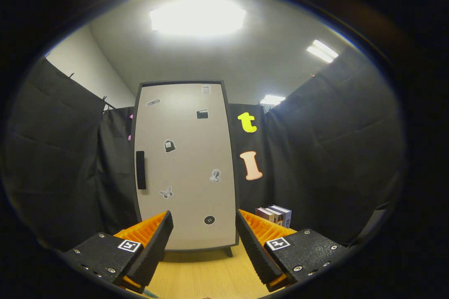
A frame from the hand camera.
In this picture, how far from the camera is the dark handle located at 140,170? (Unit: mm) 414 mm.
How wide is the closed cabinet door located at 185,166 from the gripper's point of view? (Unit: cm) 33.4 cm.
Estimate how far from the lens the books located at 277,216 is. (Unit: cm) 49.8 cm.
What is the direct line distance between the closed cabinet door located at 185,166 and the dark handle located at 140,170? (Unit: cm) 15.3 cm.
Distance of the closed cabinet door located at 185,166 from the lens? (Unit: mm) 451 mm.
